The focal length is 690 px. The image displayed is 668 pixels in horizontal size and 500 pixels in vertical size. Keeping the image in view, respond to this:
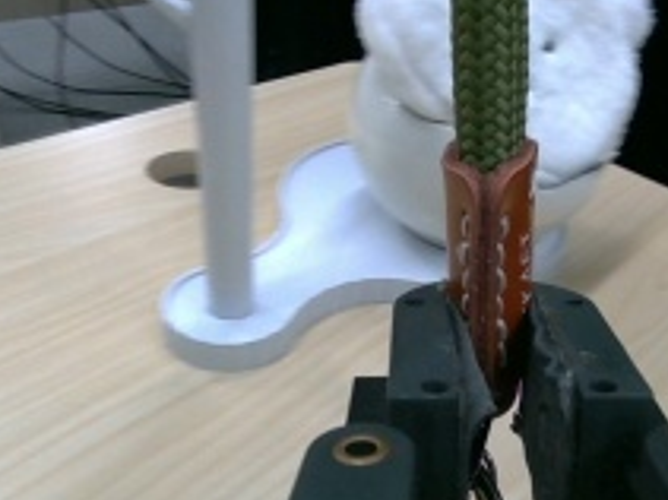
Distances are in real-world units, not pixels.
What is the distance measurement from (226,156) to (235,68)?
0.107ft

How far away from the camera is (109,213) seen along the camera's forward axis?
1.263 feet

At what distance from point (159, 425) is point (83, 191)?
18.1cm

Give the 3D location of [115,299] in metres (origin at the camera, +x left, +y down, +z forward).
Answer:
(0.097, 0.023, 0.326)

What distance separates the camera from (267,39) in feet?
4.694

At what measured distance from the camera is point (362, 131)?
329mm

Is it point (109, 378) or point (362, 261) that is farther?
point (362, 261)

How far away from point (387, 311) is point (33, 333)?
152 mm

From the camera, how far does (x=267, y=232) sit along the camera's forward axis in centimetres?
37.4

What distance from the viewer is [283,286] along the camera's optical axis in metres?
0.320

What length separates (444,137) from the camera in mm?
298

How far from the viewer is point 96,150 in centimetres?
44.5

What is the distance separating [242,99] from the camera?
252 mm

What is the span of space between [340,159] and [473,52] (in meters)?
0.351

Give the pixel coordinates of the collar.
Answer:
[489,248]

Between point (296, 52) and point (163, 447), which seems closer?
point (163, 447)

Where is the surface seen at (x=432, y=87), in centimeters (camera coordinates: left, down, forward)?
(-4.2, -6.9, 29.1)

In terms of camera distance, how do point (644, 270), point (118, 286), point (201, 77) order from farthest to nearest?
point (644, 270), point (118, 286), point (201, 77)
